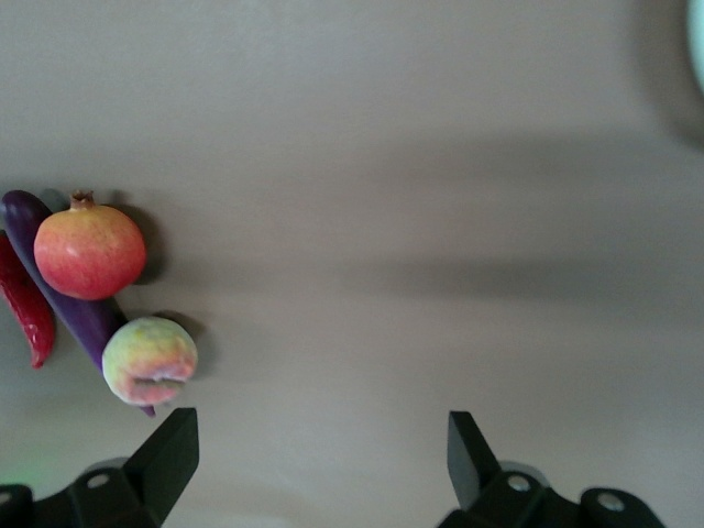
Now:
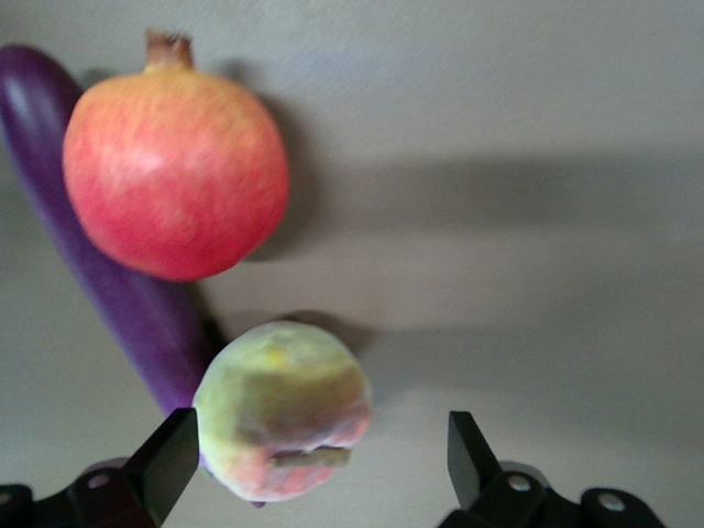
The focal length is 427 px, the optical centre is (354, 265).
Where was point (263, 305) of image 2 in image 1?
[146, 307]
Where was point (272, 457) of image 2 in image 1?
[133, 380]
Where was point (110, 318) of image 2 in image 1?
[62, 313]
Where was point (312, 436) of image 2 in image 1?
[155, 372]
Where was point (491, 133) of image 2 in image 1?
[242, 231]
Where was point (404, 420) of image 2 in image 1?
[227, 370]
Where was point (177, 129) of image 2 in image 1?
[80, 243]
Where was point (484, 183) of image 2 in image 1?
[243, 253]
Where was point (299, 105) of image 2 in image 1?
[152, 212]
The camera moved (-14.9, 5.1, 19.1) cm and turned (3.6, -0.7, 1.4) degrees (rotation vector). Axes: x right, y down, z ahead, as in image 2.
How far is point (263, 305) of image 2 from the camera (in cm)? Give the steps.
Match in image 1: (146, 307)
Lens distortion: small
Without the rotation = (146, 307) rotated by (-3.6, 0.7, -1.4) degrees = (152, 339)
Disparity in x = 152 - 263 = -111 px
Pixels from centre = 152 - 354 = -202 px
Depth = (focal length * move right - pixels from centre * move ahead) / disparity = (427 * (-14.9) - (-202) * 19.1) / (-111) = (-6362.3 - (-3858.2)) / (-111) = -2504.1 / (-111) = 22.6 cm
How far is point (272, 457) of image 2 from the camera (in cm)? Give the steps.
Match in image 1: (133, 380)
Lens distortion: small
Without the rotation = (133, 380) rotated by (-3.6, 0.7, -1.4) degrees = (139, 414)
Disparity in x = 139 - 272 = -133 px
Pixels from centre = 139 - 354 = -215 px
Depth = (focal length * move right - pixels from centre * move ahead) / disparity = (427 * (-14.9) - (-215) * 19.1) / (-133) = (-6362.3 - (-4106.5)) / (-133) = -2255.8 / (-133) = 17.0 cm
